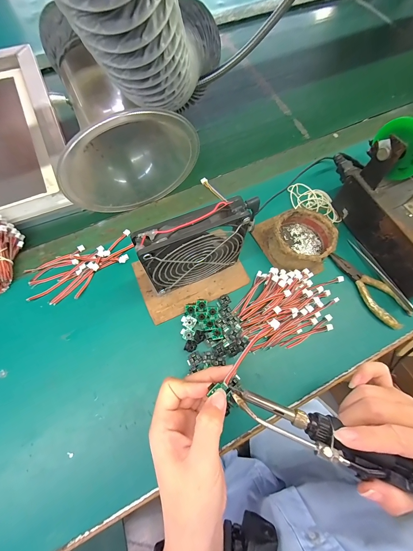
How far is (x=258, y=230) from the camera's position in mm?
377

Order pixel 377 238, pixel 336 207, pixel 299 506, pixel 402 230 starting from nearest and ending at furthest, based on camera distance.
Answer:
pixel 299 506 < pixel 402 230 < pixel 377 238 < pixel 336 207

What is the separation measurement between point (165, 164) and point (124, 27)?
18.4 centimetres

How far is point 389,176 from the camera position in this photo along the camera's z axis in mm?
321

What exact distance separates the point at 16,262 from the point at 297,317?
1.311 feet

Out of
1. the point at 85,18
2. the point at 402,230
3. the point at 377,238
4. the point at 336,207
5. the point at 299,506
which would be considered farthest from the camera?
the point at 336,207

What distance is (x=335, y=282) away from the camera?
346 mm

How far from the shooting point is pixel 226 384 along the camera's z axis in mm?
203

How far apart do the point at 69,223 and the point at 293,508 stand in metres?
0.465

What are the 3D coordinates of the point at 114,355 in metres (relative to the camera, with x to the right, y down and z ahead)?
(-0.116, 0.101, 0.309)

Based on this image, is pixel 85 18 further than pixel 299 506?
No

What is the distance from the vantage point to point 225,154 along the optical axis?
44.2cm

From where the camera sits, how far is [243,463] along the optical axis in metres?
0.364

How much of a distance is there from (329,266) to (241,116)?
1.144 feet

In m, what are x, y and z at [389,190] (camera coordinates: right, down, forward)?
(0.247, -0.114, 0.328)

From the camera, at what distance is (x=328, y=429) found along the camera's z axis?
0.594 feet

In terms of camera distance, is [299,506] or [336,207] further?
[336,207]

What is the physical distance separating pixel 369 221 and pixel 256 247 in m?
0.158

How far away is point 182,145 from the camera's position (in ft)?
1.041

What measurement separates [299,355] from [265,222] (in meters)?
0.200

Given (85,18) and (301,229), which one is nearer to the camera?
(85,18)

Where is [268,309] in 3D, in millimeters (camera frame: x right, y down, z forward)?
(79, 43, 311)

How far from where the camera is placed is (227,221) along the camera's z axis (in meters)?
0.241
